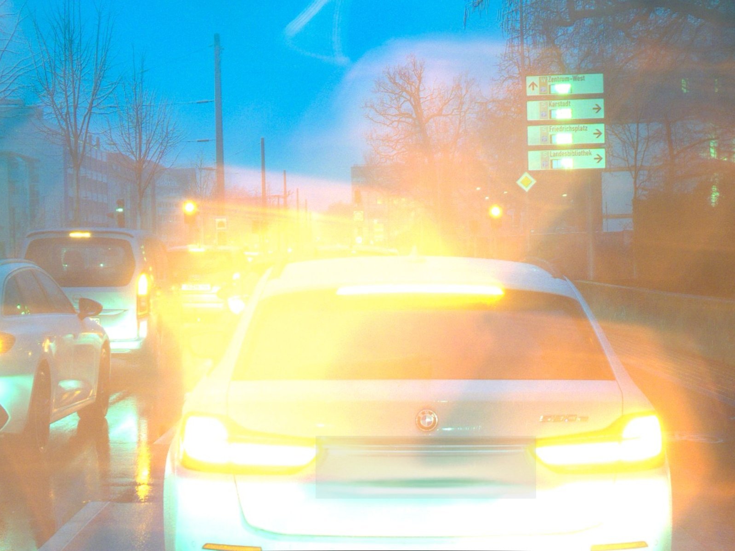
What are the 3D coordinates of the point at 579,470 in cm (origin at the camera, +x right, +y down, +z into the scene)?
(67, 62, 501)

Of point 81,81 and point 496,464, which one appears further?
point 81,81

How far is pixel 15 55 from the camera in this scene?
24.8m

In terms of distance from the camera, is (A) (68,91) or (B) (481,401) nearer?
(B) (481,401)

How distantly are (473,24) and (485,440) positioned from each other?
3138 centimetres

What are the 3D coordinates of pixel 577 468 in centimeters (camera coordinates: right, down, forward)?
(67, 61, 502)

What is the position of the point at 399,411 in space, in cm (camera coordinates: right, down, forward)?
(10, 43, 499)

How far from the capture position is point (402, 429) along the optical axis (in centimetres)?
497

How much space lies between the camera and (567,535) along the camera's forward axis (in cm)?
497

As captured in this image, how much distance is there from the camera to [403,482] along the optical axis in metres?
4.98

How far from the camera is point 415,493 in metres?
4.96

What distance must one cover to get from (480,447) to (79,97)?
3043 cm

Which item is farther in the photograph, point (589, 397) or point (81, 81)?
point (81, 81)

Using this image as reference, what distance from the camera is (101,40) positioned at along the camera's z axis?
34245 mm

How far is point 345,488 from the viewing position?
4961 millimetres

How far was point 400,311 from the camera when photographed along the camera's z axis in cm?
503

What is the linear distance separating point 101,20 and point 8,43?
1027 cm

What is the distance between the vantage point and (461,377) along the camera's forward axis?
502 cm

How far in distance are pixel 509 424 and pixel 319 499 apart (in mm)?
649

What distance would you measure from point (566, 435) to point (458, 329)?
477mm

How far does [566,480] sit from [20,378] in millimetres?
6466
